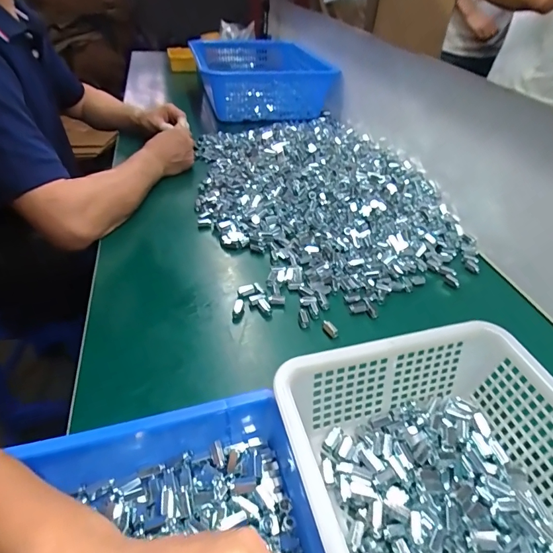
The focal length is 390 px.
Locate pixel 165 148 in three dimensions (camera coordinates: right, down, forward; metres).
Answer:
(-0.211, -0.244, 0.741)

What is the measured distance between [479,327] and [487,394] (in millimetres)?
69

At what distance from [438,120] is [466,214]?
19.3 centimetres

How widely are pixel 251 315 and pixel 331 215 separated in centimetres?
24.8

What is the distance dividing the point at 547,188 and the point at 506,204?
0.057 meters

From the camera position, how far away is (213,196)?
68.8 centimetres

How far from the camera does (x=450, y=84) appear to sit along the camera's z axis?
0.653 metres

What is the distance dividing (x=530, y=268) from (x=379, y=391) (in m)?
0.343

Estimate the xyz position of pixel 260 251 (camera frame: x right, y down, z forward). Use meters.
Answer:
(-0.024, -0.038, 0.592)

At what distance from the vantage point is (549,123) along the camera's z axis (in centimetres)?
53.4

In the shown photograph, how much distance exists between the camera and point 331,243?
1.929 ft

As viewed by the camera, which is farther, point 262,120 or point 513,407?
point 262,120

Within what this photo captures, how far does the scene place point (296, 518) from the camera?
0.293m

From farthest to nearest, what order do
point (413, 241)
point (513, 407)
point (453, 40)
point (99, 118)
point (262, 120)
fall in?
point (453, 40), point (262, 120), point (99, 118), point (413, 241), point (513, 407)

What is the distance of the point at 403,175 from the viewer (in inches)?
27.74

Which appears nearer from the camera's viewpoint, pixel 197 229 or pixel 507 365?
pixel 507 365

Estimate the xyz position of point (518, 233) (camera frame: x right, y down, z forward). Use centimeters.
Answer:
(35.6, -6.3, 57.0)

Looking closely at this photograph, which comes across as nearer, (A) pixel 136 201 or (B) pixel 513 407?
(B) pixel 513 407

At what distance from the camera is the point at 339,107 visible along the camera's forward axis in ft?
3.538

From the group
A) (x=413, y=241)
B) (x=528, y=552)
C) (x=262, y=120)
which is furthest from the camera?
(x=262, y=120)

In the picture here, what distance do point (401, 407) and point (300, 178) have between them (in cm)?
43.7

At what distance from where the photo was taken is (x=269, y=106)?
3.418 feet

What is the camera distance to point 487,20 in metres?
1.643
